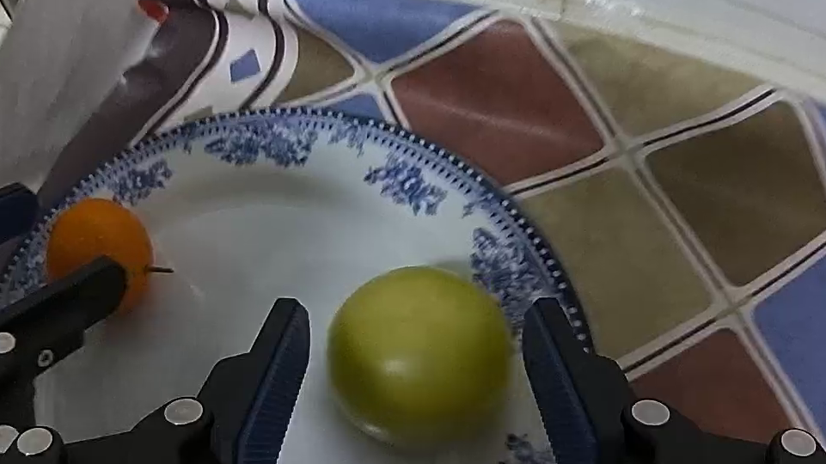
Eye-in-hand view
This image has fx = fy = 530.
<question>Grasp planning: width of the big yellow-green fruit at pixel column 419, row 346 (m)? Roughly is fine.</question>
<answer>0.04 m.</answer>
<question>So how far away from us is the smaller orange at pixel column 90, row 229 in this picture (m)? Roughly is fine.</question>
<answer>0.14 m.</answer>
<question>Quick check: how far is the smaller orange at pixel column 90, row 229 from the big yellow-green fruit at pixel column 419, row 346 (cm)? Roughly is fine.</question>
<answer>11 cm.</answer>
